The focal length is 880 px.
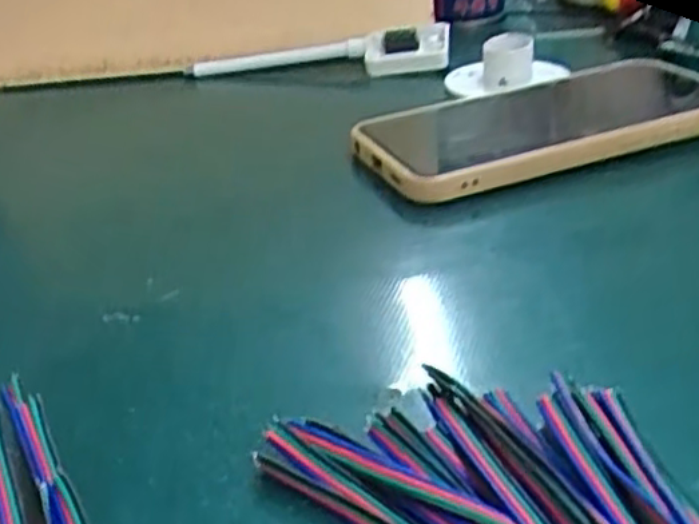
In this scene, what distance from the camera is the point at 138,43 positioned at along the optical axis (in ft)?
1.557

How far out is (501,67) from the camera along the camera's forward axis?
1.341ft

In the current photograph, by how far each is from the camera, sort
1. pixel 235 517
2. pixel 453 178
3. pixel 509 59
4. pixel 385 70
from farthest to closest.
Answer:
pixel 385 70
pixel 509 59
pixel 453 178
pixel 235 517

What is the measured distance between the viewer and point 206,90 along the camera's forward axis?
51.4 cm

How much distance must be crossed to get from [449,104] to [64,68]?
259mm

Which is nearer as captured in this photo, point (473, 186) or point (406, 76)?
point (473, 186)

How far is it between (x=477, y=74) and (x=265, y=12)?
110 millimetres

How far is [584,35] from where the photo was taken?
47.6cm

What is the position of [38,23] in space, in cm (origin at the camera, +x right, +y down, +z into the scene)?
(-17.0, -13.0, 47.3)

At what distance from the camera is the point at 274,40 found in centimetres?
49.5

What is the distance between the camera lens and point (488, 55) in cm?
40.8

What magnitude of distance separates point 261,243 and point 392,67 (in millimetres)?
160

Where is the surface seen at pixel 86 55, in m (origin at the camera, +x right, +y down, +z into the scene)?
(-0.149, -0.117, 0.491)

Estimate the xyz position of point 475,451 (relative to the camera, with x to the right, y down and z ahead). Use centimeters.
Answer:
(3.1, 4.7, 21.7)

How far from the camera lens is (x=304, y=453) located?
220 millimetres

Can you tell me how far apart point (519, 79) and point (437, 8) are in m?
0.062

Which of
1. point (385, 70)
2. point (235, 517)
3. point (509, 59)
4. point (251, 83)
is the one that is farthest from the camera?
point (251, 83)

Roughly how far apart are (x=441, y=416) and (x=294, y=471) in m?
0.040

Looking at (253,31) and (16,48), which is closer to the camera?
(253,31)

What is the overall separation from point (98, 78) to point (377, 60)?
0.183 m

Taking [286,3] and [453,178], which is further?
[286,3]

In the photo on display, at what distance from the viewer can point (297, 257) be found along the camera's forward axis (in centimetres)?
57.5

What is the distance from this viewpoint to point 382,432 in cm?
22.1
